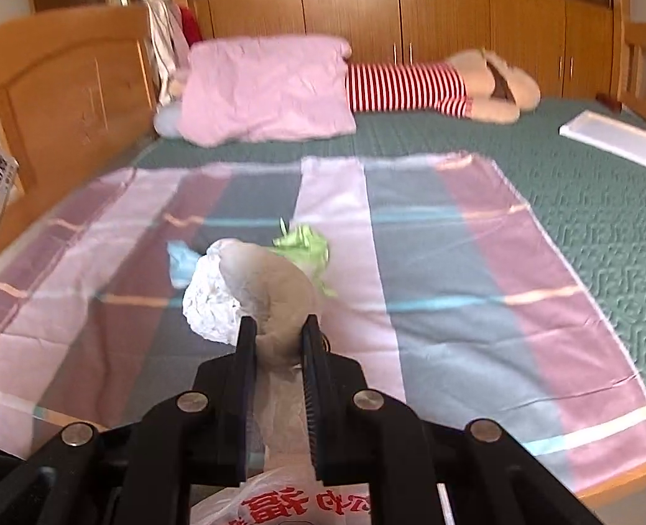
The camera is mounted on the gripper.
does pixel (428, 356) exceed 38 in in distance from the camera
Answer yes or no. No
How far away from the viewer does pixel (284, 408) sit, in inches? 5.3 in
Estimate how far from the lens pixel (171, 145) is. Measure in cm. 102.0 cm
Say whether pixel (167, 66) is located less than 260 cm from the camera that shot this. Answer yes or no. Yes
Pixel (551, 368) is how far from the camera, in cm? 35.7 cm
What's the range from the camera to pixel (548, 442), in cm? 29.2 cm
